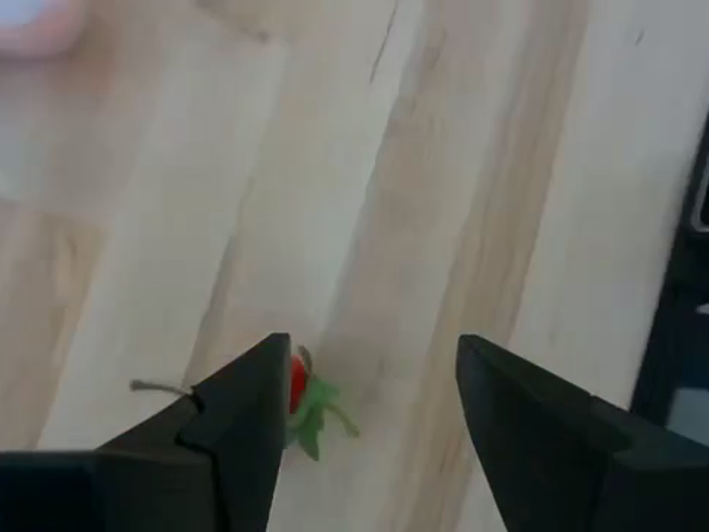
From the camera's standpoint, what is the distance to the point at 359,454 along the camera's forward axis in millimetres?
198

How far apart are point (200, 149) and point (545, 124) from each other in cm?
14.9

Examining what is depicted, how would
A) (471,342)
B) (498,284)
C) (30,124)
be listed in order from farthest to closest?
(498,284)
(30,124)
(471,342)

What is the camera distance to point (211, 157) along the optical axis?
0.187 meters

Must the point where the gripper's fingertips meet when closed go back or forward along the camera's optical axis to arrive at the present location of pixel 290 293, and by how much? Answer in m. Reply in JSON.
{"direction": "forward", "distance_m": 0.083}

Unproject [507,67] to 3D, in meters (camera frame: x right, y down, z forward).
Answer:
(0.066, -0.087, 0.212)

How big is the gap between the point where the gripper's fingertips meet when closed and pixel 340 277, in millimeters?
89

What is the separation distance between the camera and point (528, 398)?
0.076 metres

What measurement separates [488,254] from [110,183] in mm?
157

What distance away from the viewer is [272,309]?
0.191 meters

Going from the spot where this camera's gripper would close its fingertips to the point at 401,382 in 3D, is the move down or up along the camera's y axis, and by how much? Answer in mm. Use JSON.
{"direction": "down", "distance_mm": 28}

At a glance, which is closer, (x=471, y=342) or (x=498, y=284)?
(x=471, y=342)

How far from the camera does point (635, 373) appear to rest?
8.81 inches

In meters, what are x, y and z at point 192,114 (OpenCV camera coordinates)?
(-0.064, -0.060, 0.186)

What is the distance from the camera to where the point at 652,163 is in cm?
22.6

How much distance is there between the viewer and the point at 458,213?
207 mm

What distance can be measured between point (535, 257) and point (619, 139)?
0.224 ft

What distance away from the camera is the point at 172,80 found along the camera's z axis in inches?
7.24

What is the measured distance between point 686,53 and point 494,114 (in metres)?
0.102

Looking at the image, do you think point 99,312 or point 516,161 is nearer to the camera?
point 99,312

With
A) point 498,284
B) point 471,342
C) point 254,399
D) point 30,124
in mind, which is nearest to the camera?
point 254,399

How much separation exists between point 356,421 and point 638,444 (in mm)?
147

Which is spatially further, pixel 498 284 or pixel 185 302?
pixel 498 284

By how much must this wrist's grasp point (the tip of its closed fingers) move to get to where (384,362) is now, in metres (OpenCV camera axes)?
(0.008, 0.020, 0.091)

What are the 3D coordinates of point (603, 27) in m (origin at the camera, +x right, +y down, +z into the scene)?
(0.112, -0.108, 0.221)

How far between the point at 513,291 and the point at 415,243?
0.049 metres

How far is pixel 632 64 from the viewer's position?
0.224 metres
